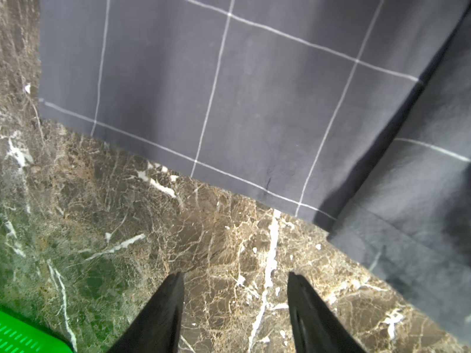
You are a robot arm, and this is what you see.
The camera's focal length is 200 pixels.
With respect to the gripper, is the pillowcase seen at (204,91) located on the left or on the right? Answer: left
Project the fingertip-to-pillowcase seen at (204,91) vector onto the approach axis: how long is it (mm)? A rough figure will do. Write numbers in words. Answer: eighty-seven millimetres
